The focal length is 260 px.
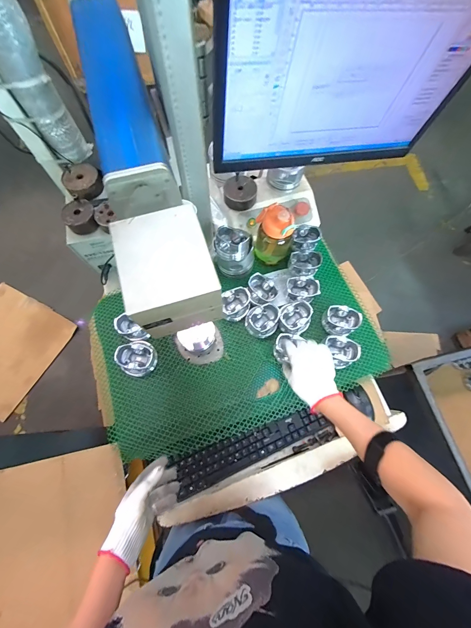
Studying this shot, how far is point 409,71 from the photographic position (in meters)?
0.417

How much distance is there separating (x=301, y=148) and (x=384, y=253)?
156.0 cm

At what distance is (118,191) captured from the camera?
343 mm

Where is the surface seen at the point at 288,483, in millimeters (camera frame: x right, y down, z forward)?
(124, 395, 606)

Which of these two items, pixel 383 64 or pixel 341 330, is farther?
pixel 341 330

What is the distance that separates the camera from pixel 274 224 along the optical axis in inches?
23.78

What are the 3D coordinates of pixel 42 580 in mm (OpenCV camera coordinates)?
(-544, 753, 732)

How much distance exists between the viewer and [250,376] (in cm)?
61.1

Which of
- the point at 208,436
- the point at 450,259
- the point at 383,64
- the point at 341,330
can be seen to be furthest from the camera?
the point at 450,259

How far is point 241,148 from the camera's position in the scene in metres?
0.502

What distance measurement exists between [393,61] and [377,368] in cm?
58.9

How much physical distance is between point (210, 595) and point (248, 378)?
40.2cm

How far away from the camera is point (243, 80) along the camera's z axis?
38.7 cm

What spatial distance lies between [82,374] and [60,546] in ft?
2.558

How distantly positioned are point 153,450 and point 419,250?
1881 millimetres

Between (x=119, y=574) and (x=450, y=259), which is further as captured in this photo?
(x=450, y=259)

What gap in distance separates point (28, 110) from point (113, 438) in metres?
0.751

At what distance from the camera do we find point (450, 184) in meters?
1.879

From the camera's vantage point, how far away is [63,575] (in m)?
0.736

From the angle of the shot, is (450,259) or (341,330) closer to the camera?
(341,330)

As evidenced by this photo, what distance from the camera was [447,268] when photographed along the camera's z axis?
61.34 inches

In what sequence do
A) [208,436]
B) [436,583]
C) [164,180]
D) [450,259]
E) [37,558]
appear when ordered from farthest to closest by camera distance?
1. [450,259]
2. [37,558]
3. [208,436]
4. [164,180]
5. [436,583]

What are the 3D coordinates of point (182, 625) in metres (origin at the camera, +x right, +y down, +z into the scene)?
(-0.041, 0.243, 0.202)
